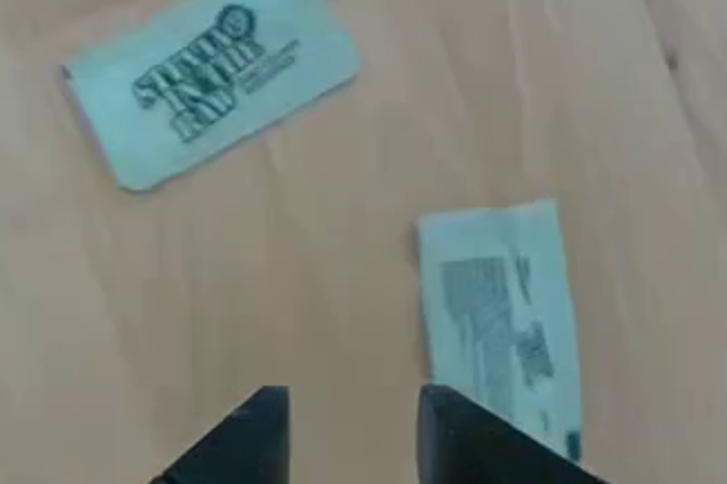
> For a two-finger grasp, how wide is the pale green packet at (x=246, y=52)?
About 3.3 centimetres.
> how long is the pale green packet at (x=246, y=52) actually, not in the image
About 6.1 centimetres.
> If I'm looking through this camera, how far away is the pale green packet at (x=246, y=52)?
About 16.6 centimetres.
